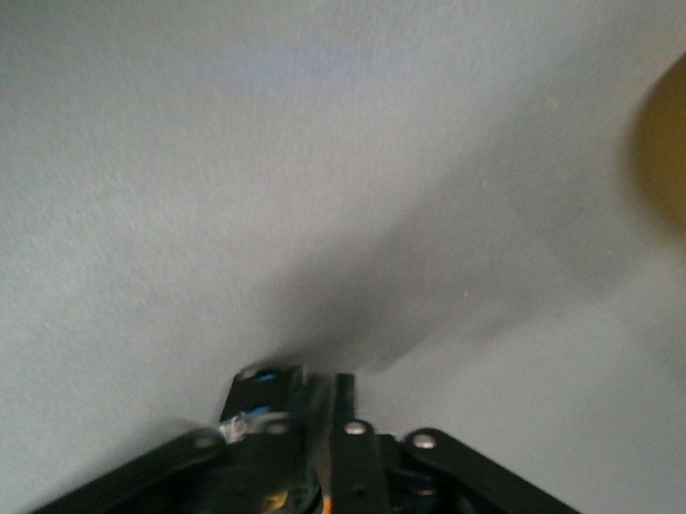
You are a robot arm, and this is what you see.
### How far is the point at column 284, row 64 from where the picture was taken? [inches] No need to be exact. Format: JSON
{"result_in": 6}

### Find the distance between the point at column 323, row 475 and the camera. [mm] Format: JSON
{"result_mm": 160}

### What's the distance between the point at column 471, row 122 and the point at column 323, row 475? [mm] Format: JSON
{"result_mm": 147}

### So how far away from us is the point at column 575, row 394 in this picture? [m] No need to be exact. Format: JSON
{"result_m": 0.20}

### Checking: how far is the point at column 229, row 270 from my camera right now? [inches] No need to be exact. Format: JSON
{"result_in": 6}

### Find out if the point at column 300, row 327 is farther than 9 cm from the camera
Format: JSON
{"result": true}

